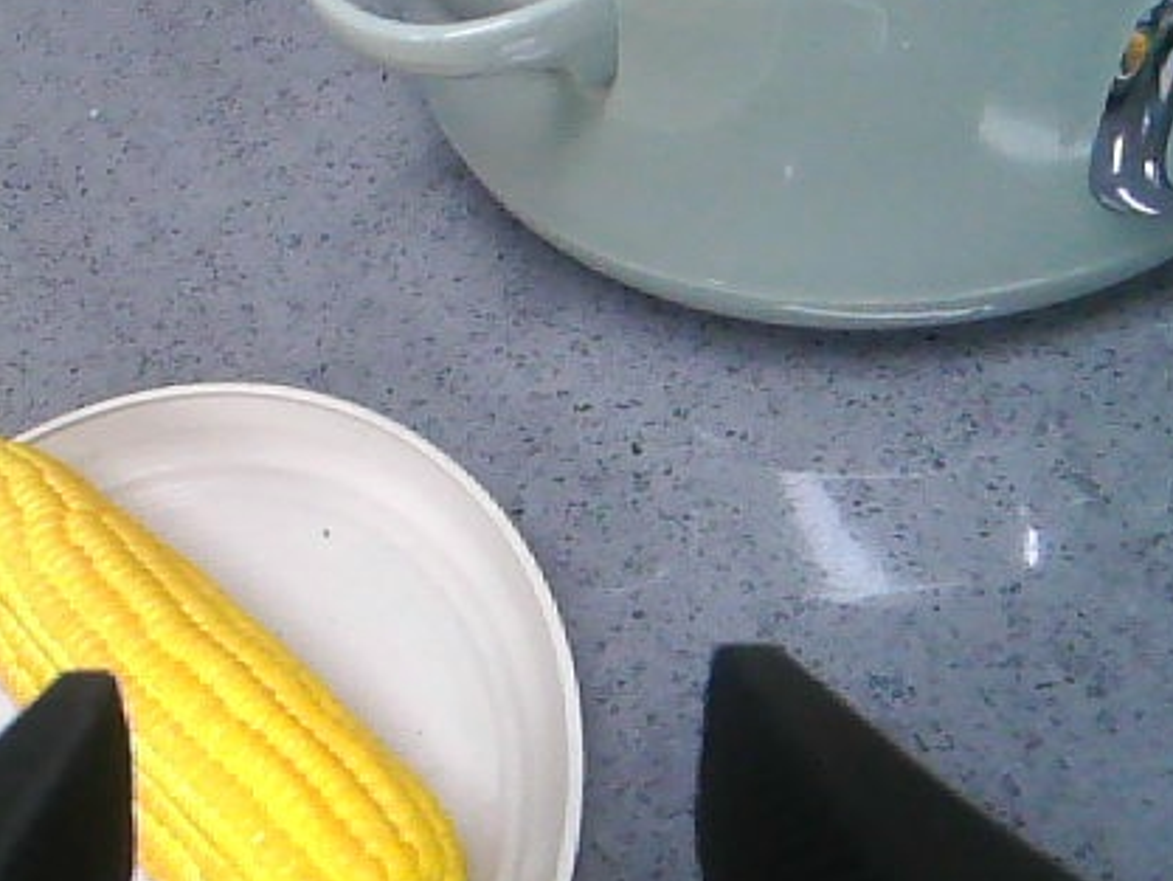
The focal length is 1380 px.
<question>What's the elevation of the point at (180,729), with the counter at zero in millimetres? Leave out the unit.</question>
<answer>47</answer>
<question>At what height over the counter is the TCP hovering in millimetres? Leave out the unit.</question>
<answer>181</answer>
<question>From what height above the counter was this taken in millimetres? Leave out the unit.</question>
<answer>294</answer>
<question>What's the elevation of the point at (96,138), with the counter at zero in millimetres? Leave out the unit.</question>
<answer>0</answer>
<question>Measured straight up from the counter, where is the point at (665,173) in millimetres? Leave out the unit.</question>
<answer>59</answer>
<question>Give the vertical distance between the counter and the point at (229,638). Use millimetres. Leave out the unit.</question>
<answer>45</answer>
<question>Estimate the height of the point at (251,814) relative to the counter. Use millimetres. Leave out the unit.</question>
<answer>43</answer>
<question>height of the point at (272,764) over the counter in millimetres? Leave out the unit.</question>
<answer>45</answer>
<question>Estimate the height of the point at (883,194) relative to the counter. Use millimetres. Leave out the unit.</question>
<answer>58</answer>
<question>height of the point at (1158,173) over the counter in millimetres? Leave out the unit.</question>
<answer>58</answer>
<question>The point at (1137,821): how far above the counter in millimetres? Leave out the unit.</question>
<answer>0</answer>
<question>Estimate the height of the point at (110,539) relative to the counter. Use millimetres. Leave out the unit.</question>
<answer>48</answer>
